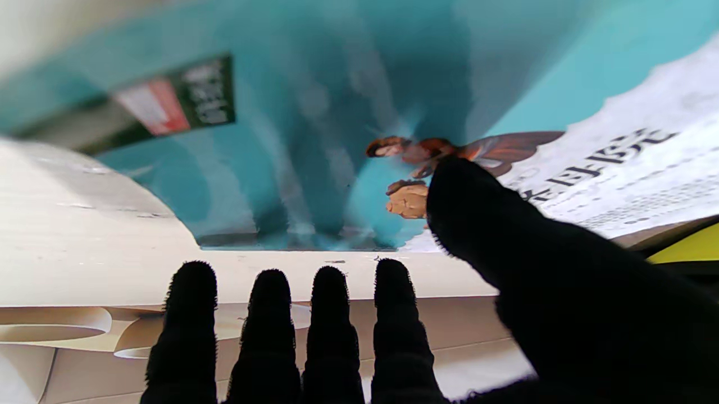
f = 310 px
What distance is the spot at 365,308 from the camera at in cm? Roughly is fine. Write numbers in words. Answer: Fifty-four centimetres.
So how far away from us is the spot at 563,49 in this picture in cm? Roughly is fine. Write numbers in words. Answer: Seven centimetres.
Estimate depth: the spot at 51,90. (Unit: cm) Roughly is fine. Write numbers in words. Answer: Seven centimetres.
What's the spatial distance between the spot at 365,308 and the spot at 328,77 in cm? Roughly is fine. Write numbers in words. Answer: Fifty-two centimetres.
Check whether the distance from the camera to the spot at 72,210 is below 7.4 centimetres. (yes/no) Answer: No.
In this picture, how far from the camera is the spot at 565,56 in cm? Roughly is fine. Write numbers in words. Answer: Seven centimetres.
